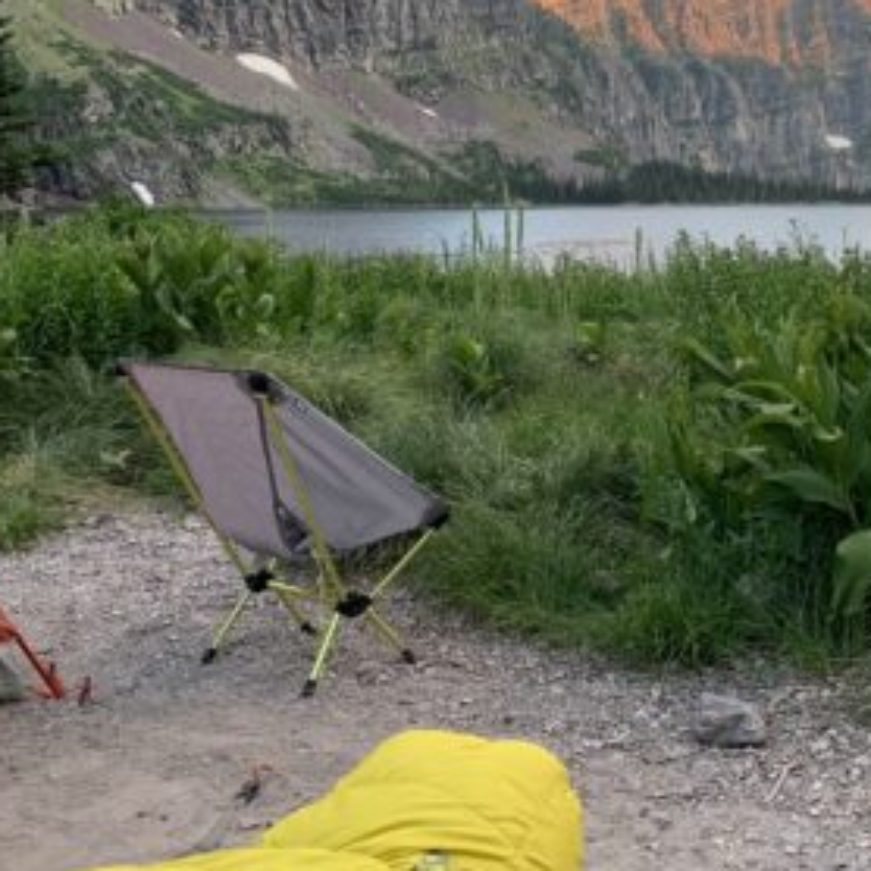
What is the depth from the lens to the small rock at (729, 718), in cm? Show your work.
Edge pixels: (690, 730), (768, 730)
Actual size parallel to the image plane ≈ 24.3 cm
Size in the image = 768 - 690 = 78 px
Focal length ≈ 1390 px
Depth = focal length · actual size / size in the image = 1390 · 24.3 / 78 = 433.0 cm
